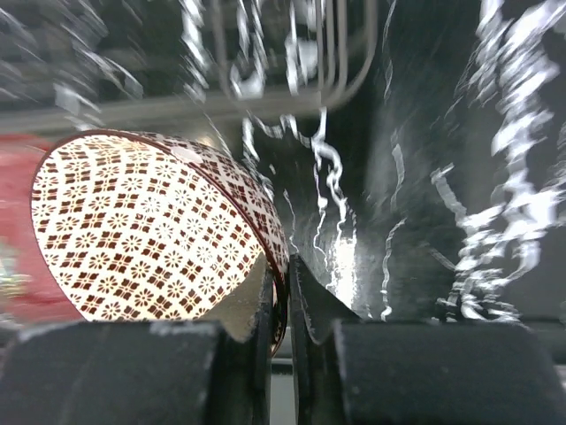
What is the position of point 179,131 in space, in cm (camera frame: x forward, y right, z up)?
(25.3, -7.8, 6.2)

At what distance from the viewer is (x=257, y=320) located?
80 millimetres

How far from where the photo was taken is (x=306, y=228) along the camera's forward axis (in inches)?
10.19

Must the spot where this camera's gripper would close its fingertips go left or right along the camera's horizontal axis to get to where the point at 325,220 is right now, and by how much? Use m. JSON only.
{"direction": "right", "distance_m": 0.031}

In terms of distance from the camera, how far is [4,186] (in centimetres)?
26.8

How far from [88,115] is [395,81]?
224 mm

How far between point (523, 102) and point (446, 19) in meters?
0.073

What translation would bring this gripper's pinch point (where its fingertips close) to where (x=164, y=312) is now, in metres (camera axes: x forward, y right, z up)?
(0.028, -0.061, -0.030)

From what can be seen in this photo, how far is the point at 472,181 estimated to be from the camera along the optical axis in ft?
0.772

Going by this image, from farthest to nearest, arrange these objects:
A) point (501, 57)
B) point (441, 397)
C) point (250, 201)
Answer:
point (501, 57)
point (250, 201)
point (441, 397)

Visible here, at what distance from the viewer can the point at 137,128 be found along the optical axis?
257mm

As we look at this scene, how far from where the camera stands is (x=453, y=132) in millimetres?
230

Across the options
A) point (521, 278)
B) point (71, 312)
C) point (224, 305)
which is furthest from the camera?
point (71, 312)

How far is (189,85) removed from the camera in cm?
24.4

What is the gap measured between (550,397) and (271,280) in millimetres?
91

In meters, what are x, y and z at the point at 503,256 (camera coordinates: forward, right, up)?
(0.245, 0.155, -0.029)

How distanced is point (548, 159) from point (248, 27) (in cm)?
21.8

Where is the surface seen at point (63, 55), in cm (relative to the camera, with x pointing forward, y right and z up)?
(25.1, -16.3, 11.8)

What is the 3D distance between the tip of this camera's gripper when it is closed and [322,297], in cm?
5.5

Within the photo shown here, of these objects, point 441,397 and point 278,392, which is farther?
point 278,392

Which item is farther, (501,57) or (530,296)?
(530,296)

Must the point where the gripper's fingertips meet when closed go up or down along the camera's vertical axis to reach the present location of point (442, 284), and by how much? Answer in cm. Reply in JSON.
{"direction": "down", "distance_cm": 3.1}

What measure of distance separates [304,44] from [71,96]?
0.178 metres

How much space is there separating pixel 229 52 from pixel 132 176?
12.4 centimetres

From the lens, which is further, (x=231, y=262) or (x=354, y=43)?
(x=354, y=43)

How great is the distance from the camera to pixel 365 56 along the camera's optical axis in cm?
22.5

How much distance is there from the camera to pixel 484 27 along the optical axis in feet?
0.698
